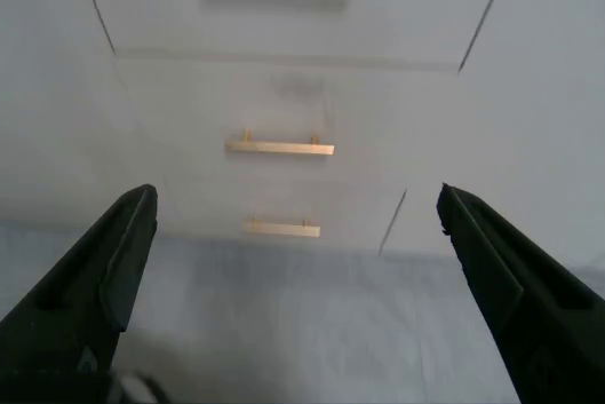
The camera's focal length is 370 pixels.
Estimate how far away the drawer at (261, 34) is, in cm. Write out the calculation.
Physical size ≈ 38.2 cm
Endpoints: (109, 34), (472, 34)
Size in the image = 472 − 109 = 363 px
Depth = focal length × physical size / size in the image = 370 × 38.2 / 363 = 38.9 cm
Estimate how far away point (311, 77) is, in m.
0.422
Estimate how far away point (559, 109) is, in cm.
41.7
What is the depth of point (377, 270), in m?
0.824
